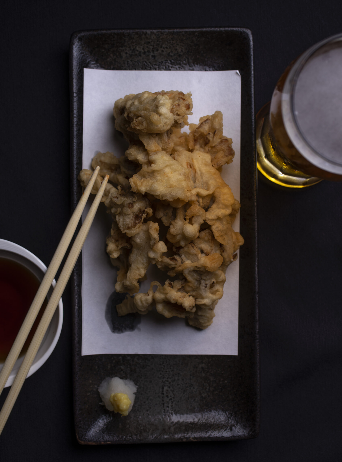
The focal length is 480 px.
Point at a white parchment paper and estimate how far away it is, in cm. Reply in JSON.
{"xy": [93, 246], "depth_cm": 33.7}
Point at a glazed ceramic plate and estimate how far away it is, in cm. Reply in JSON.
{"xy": [173, 377], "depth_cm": 34.0}
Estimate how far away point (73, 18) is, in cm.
35.6
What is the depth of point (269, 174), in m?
0.348
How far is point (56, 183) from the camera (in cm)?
35.0
